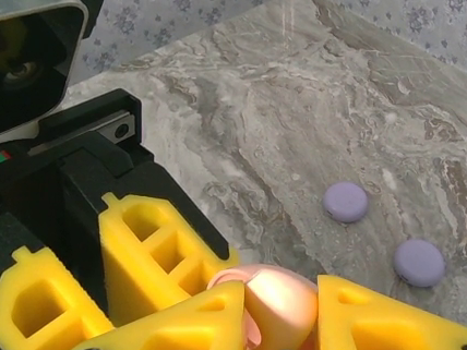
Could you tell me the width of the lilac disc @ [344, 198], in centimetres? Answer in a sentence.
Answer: The lilac disc @ [344, 198] is roughly 5cm across.
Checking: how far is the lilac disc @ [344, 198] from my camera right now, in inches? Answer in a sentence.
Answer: The distance from the camera to the lilac disc @ [344, 198] is 19in.
